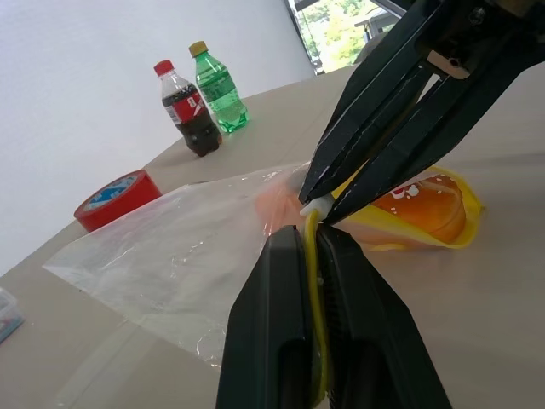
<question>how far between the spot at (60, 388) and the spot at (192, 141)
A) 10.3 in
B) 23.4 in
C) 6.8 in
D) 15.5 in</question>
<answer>D</answer>
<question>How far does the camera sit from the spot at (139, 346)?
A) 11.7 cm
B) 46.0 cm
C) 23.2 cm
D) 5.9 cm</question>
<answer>C</answer>
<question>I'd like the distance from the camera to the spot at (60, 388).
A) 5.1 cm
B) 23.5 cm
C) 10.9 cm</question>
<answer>B</answer>
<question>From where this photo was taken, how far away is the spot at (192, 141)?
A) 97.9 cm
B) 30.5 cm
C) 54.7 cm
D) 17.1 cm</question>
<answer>C</answer>
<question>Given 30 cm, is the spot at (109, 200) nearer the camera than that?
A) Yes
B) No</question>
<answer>B</answer>
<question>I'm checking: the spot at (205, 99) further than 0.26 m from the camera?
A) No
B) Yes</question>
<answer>B</answer>
